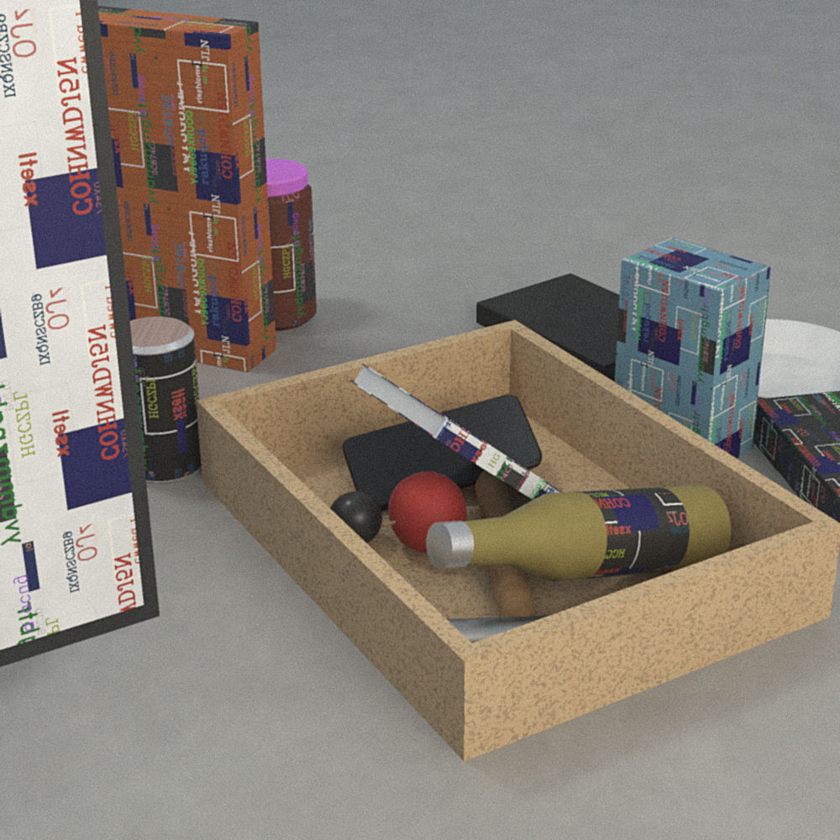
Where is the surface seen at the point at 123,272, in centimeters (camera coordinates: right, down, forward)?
(-15.0, -7.4, 78.9)

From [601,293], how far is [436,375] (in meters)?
0.291

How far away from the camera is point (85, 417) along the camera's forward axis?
0.810m

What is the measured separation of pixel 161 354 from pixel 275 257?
0.305 m

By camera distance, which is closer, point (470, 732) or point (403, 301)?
point (470, 732)

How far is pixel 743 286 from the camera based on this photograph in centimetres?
121.0

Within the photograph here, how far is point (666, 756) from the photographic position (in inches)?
37.80

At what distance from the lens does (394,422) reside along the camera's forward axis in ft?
4.340

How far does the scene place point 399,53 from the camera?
2.476 m

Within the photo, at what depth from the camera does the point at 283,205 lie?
1466mm

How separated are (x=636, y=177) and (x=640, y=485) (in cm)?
78.7

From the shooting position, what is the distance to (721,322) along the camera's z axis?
47.40 inches

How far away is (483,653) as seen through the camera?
0.929 metres

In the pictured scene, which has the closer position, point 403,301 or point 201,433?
point 201,433

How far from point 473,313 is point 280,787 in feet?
2.358

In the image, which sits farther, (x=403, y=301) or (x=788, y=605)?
(x=403, y=301)

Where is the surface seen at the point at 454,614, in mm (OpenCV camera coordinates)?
(24, 136, 1092)
